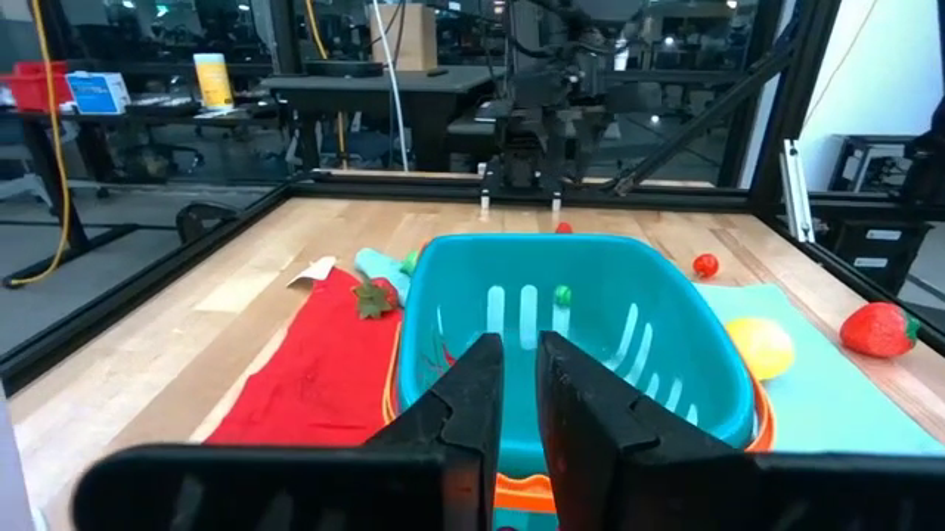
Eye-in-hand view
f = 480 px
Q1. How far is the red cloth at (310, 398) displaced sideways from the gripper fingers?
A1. left by 123 mm

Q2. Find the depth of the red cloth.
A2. 323 mm

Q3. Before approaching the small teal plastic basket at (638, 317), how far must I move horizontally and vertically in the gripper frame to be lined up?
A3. right by 102 mm; down by 90 mm

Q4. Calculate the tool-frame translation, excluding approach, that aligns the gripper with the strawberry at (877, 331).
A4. right by 306 mm; down by 117 mm

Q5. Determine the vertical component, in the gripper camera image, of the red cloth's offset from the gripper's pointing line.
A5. down by 136 mm

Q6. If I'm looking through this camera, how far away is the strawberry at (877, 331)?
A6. 374 mm

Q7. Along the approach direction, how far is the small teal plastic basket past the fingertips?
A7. 207 mm

